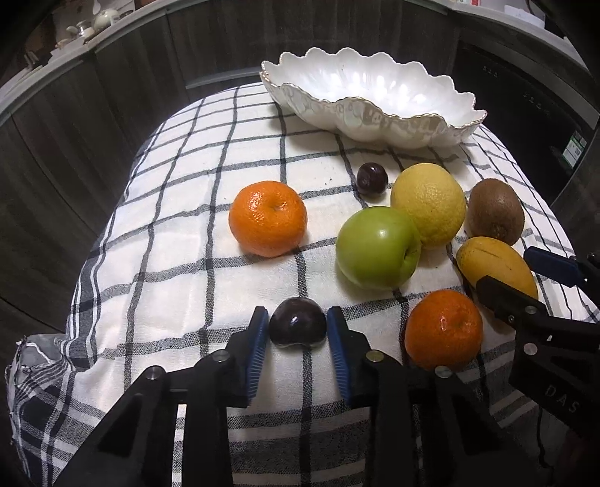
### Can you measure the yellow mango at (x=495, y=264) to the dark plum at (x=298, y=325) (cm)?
12.9

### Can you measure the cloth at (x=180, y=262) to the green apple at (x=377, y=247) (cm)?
12.9

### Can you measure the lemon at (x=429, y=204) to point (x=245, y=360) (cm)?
12.3

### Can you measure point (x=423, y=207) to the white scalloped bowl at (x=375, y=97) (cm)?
27.9

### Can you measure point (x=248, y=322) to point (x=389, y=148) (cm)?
22.0

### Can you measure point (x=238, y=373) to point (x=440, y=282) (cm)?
13.6

